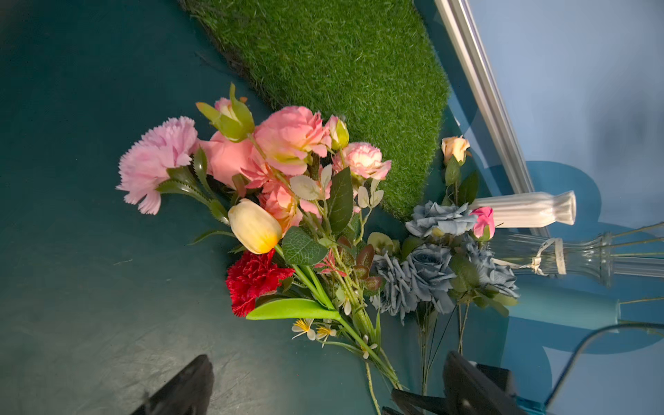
Query: Is the spot at (427, 271) less than 60 centimetres away from where the picture was taken? Write 1 for yes and 0 for no.
Result: 1
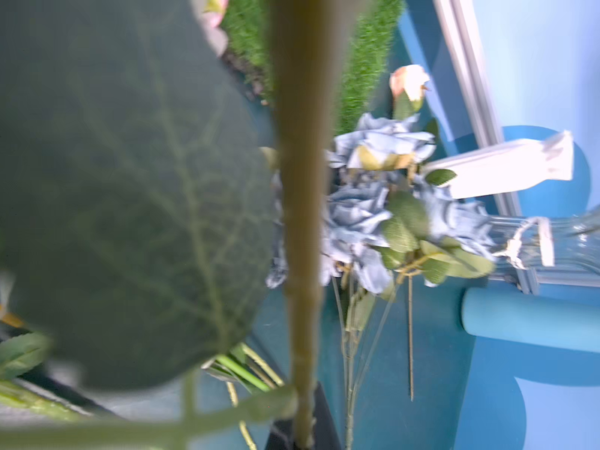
Query: Is the spot at (434, 416) less than 100 centimetres away from where the picture was taken? Write 1 for yes and 0 for no.
Result: 1
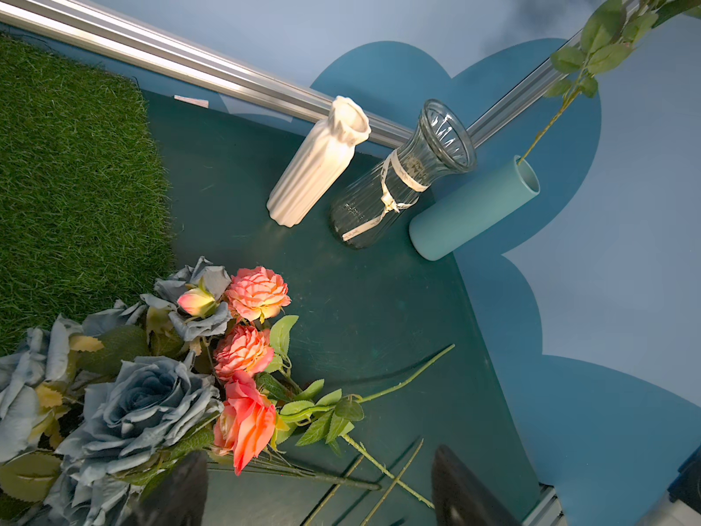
Query: Is the spot at (81, 389) less than 44 centimetres away from where the picture was taken? Write 1 for yes and 0 for no.
Result: 1
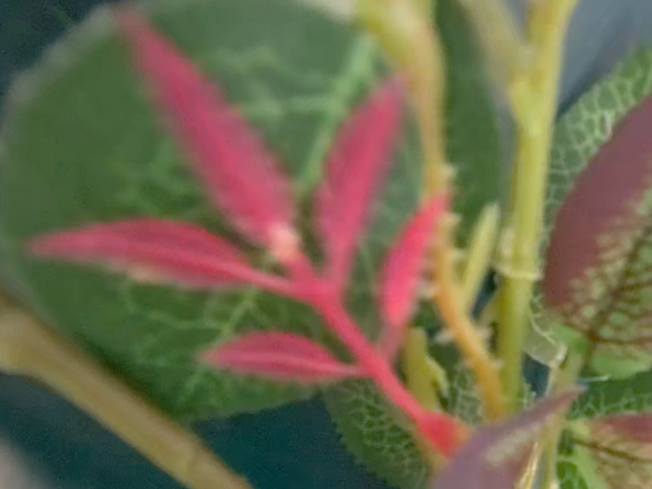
Query: Is the spot at (285, 448) less than 3 centimetres away from where the picture was taken? Write 1 for yes and 0 for no.
Result: 0
